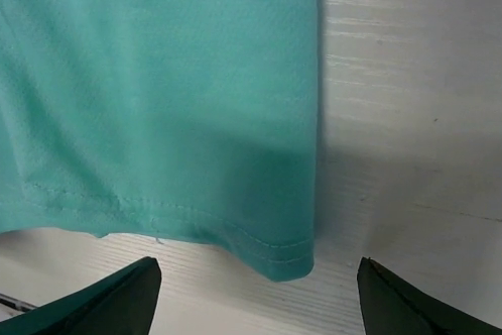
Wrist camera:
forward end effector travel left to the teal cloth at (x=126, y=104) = 4 cm
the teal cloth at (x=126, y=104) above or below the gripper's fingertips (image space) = above
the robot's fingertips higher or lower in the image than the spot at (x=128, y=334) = higher
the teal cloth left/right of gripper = left
